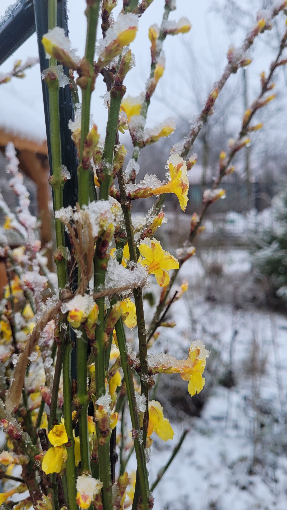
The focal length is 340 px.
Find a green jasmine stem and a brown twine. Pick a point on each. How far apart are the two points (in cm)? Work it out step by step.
Green jasmine stem: at (138, 301), depth ≈ 15.1 cm
Brown twine: at (35, 340), depth ≈ 13.2 cm
Gap in the image plane ≈ 4.2 cm
Depth gap = 15.1 − 13.2 = 1.9 cm
Distance = √(gap in the image plane² + depth gap²) = √(4.2² + 1.9²) = 4.6 cm
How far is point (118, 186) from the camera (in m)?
0.15
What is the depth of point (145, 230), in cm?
16.2
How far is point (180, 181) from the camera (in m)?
0.15
